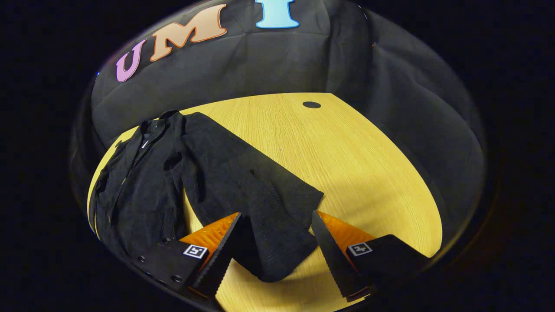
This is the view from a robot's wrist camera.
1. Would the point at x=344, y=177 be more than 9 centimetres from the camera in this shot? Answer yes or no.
Yes.
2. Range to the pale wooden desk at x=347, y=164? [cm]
18.5 centimetres.
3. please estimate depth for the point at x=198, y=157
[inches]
8.1 inches.
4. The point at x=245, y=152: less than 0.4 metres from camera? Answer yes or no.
Yes.
